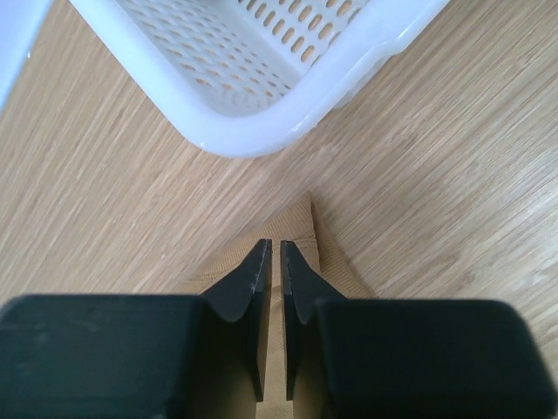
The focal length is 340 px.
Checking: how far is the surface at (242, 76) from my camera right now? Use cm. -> 16.5 cm.
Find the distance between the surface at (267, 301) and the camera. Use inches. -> 3.3 in.
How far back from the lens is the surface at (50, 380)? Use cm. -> 3.0 cm.
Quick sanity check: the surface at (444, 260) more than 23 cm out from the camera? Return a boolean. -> False
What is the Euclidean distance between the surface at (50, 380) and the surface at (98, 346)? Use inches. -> 0.2 in.
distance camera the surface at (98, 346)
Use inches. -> 1.3 in.
